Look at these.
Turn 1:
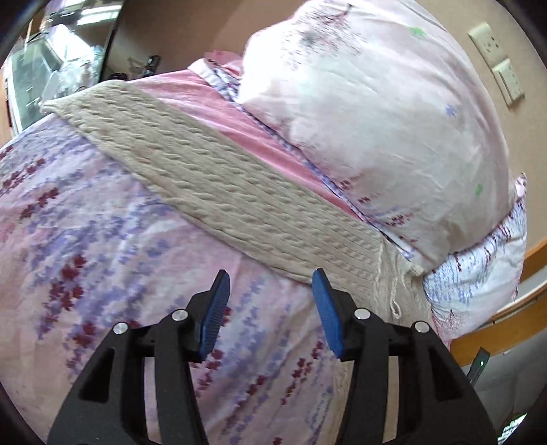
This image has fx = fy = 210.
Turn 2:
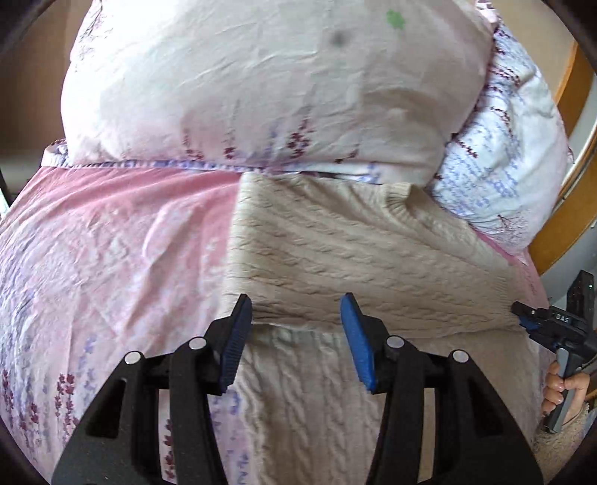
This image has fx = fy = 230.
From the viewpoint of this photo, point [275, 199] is 19.7 cm away.
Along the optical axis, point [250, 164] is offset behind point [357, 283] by 5.3 cm.
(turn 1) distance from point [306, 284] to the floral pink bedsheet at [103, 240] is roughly 17.5 cm
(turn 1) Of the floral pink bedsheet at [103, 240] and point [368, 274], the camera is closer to the floral pink bedsheet at [103, 240].
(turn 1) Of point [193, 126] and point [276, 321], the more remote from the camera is point [193, 126].
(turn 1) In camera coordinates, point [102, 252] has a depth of 10.0 cm.
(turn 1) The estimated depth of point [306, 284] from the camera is 19.3 cm.
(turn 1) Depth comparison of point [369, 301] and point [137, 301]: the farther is point [369, 301].
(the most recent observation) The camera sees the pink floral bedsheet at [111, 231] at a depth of 15.6 cm.
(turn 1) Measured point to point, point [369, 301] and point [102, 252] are 27.5 cm apart.
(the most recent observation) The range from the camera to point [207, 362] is 6.8 cm.
